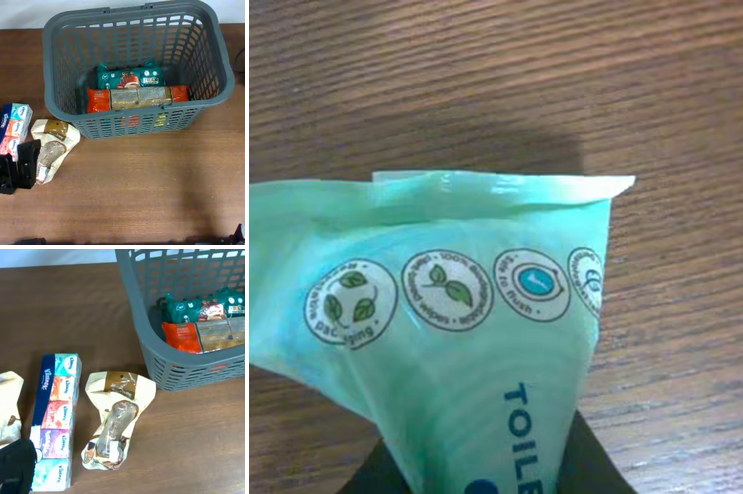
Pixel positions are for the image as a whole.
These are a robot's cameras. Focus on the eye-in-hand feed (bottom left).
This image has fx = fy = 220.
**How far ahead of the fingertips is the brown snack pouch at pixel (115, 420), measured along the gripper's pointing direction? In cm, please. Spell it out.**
twenty-nine centimetres

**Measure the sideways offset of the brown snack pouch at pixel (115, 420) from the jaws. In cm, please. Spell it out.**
left: eight centimetres

